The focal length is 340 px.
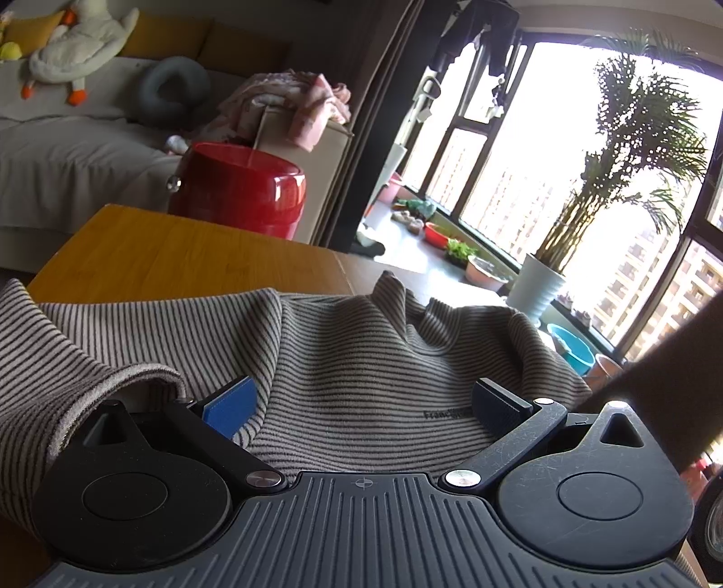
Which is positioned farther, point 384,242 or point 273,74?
point 384,242

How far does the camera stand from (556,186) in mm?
2157

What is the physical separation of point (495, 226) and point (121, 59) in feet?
9.296

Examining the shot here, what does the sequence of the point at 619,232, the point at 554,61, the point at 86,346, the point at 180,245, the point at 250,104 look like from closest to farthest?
the point at 86,346 → the point at 180,245 → the point at 250,104 → the point at 619,232 → the point at 554,61

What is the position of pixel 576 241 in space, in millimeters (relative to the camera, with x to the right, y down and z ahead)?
(1266, -339, 1697)

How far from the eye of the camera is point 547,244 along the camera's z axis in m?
1.814

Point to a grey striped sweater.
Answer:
(361, 362)

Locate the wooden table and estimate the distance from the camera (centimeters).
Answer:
(180,253), 25.7 centimeters

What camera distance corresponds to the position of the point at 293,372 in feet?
0.596

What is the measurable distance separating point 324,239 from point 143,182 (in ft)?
2.185

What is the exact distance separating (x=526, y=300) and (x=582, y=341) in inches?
17.89

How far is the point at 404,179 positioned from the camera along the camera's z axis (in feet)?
12.900

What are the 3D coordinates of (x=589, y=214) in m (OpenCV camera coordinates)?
(1.328, -0.495, 1.623)

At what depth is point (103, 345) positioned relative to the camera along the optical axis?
145 mm

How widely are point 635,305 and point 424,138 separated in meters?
2.990

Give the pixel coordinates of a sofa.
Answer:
(68, 154)

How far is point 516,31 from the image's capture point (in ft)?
6.846

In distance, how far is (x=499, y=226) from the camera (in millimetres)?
2657

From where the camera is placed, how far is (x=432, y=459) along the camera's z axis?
17.4cm

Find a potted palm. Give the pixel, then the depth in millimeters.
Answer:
[537, 289], 1768 millimeters

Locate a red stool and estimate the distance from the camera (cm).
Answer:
(239, 190), 48.9 cm

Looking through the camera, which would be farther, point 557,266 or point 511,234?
point 511,234
